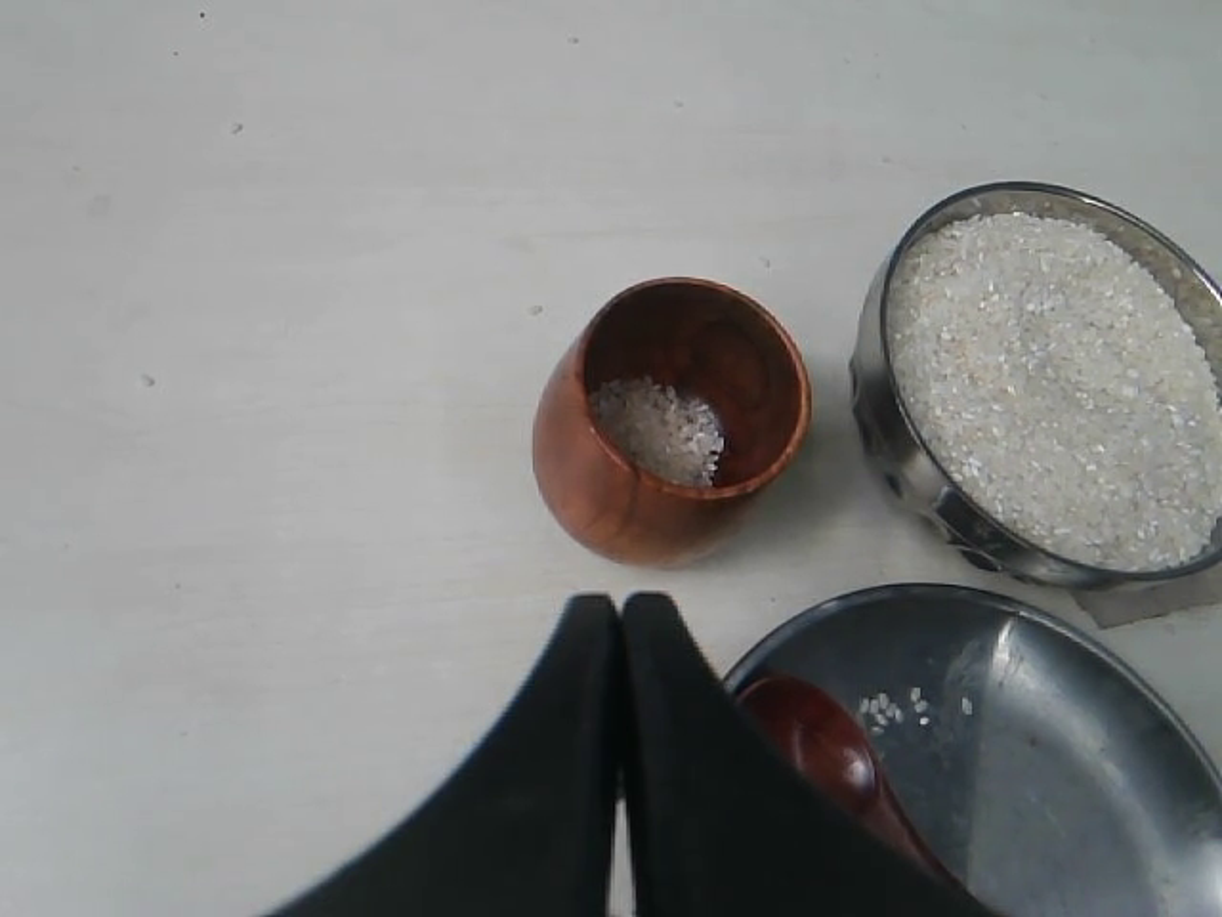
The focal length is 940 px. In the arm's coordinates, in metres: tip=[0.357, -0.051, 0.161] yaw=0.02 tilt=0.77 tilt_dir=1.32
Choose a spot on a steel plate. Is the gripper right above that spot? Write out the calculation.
Steel plate: at (1066, 797)
Where the gripper would land: (465, 733)
Error right in the image ~ 0.192 m
Error up in the image ~ -0.016 m
Image right, in the arm's axes = (cos(yaw), sin(yaw)) = (cos(0.02), sin(0.02)) = (1.000, 0.020)
Image up, in the arm's axes = (-sin(yaw), cos(yaw)) = (-0.020, 1.000)
Move = error right * image right + error up * image up = 0.192 * (1.000, 0.020) + (-0.016) * (-0.020, 1.000) = (0.192, -0.012) m
New position = tip + move = (0.357, -0.051) + (0.192, -0.012) = (0.549, -0.063) m
Distance to move = sqrt(0.192**2 + (-0.012)**2) = 0.192 m
Lined up (within 0.02 m)? 0.192 >= 0.02, so no
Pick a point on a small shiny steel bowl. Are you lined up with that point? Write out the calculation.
Small shiny steel bowl: at (913, 476)
Where the gripper would land: (465, 733)
Error right in the image ~ 0.123 m
Error up in the image ~ 0.073 m
Image right, in the arm's axes = (cos(yaw), sin(yaw)) = (cos(0.02), sin(0.02)) = (1.000, 0.020)
Image up, in the arm's axes = (-sin(yaw), cos(yaw)) = (-0.020, 1.000)
Move = error right * image right + error up * image up = 0.123 * (1.000, 0.020) + 0.073 * (-0.020, 1.000) = (0.122, 0.075) m
New position = tip + move = (0.357, -0.051) + (0.122, 0.075) = (0.479, 0.024) m
Distance to move = sqrt(0.122**2 + 0.075**2) = 0.143 m
Lined up (within 0.02 m)? 0.143 >= 0.02, so no
